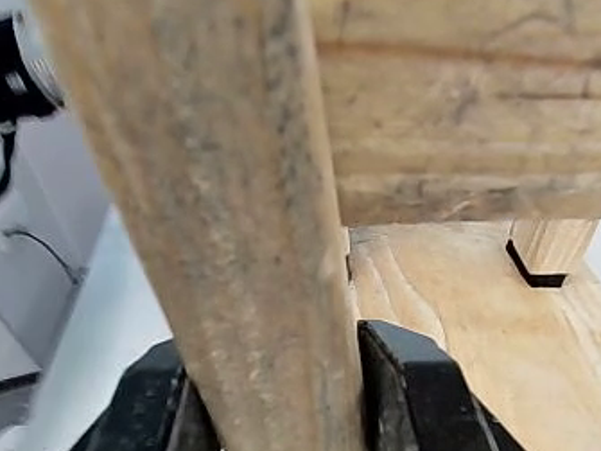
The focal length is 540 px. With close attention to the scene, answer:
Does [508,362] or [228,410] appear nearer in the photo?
[228,410]

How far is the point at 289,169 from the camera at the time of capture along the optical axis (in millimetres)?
58

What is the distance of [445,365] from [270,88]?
4.3cm

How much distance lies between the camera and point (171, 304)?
2.49 inches

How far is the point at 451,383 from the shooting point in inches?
2.74

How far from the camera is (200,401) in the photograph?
7.3cm

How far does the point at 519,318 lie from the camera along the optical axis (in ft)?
0.81

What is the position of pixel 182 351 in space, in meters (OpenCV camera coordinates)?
(-0.015, 0.016, 0.067)

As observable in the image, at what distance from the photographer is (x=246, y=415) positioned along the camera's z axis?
0.07 meters

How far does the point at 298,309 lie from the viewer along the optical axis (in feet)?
0.21

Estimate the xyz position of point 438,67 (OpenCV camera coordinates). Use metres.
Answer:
(0.014, -0.016, 0.062)

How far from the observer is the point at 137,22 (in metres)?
0.05

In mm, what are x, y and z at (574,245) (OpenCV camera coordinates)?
(123, 10, 253)

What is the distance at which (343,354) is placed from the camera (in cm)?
6.9

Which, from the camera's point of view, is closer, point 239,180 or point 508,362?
point 239,180

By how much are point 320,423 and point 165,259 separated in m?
0.03

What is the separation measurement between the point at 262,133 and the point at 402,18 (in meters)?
0.02

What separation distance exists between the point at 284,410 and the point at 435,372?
21 millimetres

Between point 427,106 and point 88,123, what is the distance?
36mm
